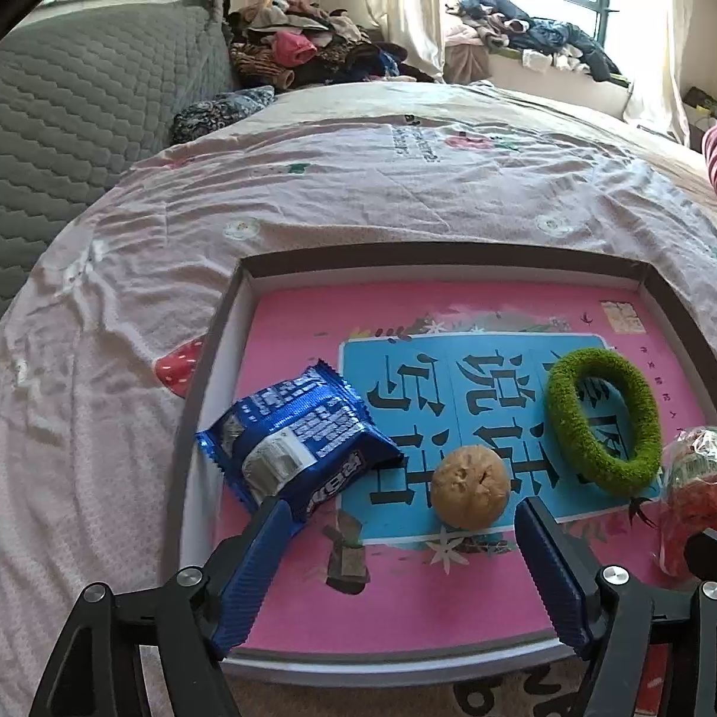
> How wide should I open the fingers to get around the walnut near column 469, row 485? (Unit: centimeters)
3.3
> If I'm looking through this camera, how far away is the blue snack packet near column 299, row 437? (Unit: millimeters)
146
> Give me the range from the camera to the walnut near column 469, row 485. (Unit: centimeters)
13.7
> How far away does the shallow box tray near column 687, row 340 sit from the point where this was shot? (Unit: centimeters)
19.8
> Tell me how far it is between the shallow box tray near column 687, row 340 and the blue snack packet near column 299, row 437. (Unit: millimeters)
254
